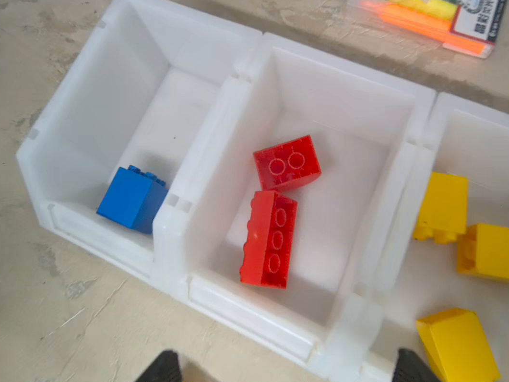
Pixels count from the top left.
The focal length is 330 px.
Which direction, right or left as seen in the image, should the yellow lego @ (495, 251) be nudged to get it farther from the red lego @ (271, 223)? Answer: right
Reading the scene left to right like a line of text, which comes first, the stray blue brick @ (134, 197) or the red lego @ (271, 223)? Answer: the stray blue brick
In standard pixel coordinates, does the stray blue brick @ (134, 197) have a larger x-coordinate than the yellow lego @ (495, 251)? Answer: no
